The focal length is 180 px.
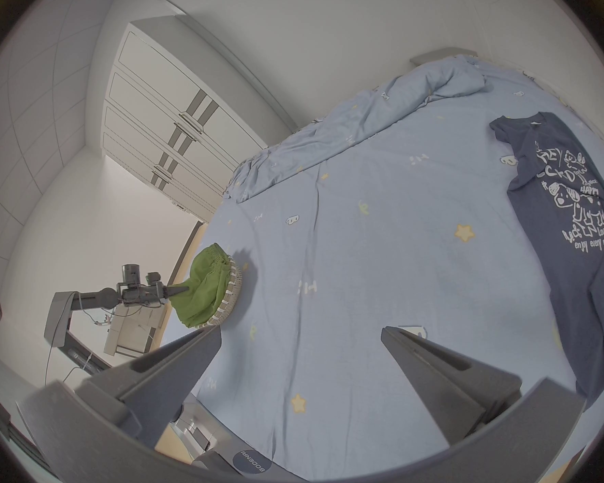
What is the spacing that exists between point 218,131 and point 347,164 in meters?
1.15

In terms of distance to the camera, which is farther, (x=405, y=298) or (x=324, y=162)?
(x=324, y=162)

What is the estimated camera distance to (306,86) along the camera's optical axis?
1194 mm

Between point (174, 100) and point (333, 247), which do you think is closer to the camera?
point (333, 247)

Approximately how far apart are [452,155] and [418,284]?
0.33 meters

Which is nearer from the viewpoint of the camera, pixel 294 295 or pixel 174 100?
pixel 294 295

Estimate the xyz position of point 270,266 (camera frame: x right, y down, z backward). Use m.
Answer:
(-0.091, 0.074, -0.511)

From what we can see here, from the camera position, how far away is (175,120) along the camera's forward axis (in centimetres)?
105.1

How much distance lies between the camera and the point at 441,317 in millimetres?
210

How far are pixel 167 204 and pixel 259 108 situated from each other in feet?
9.30

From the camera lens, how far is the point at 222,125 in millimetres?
1101

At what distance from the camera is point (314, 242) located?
17.93 inches

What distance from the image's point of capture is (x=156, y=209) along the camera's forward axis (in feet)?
8.92

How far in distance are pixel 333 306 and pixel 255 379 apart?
25.4 cm

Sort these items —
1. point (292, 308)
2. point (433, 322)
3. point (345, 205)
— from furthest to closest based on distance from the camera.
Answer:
point (345, 205) > point (292, 308) > point (433, 322)

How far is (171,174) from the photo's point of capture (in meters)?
1.57

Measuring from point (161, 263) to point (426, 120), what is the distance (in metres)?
3.89

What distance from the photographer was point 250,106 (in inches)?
45.26

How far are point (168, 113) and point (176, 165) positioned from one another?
57.5cm

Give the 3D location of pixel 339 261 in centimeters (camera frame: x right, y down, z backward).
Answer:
(8.1, 4.3, -38.1)

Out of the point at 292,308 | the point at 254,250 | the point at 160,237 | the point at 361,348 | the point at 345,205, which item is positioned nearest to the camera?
the point at 361,348

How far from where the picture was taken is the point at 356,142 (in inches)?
22.92

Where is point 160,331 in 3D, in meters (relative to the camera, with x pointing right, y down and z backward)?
(-2.322, 1.466, -2.193)
